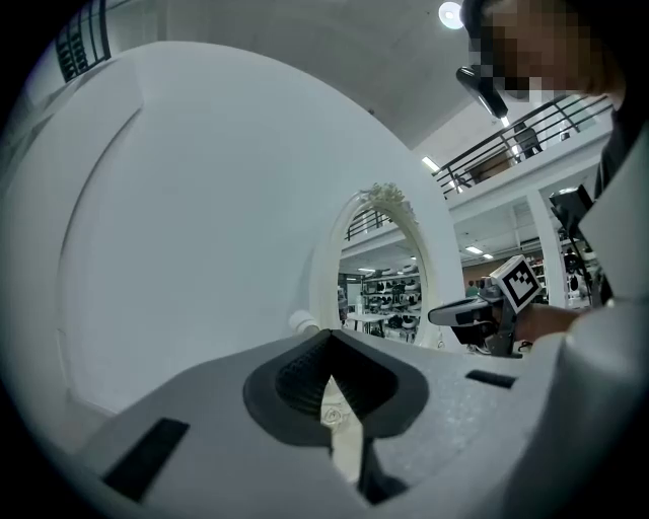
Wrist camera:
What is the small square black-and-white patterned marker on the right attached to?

A hand-held gripper device

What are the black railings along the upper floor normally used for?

Stopping people from falling

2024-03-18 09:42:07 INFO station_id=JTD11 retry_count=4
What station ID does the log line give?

JTD11

Compute the depth of the white curved wall panel located at 203,203 in camera coordinates.

29 centimeters

Estimate the real-world distance between the white curved wall panel located at 203,203 and the spot at 200,162.

14 centimeters

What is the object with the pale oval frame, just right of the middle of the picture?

A mirror

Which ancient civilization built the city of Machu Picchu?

Machu Picchu was built by the Inca civilization in the 15th century.

